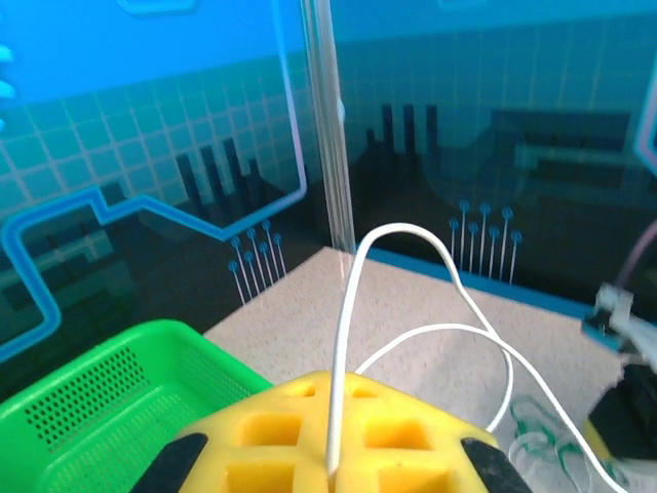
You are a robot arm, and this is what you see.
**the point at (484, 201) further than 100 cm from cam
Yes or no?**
no

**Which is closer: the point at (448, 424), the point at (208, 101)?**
Should be the point at (448, 424).

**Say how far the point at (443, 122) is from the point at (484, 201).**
roughly 14.8 cm

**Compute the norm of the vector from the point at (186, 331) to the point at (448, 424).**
Just about 52.3 cm.

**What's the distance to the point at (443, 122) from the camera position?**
65.3 cm or so.

